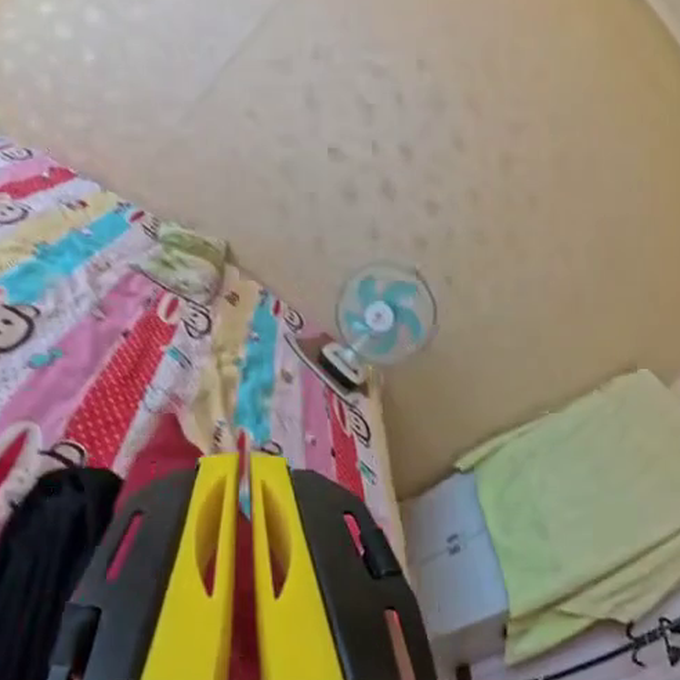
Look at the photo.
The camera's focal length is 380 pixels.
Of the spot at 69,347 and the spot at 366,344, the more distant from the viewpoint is the spot at 366,344.
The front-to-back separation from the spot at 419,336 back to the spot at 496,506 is thirty-six centimetres.
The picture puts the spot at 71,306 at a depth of seventy-one centimetres.
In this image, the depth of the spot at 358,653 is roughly five centimetres.
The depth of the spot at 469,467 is one hundred ninety-three centimetres.
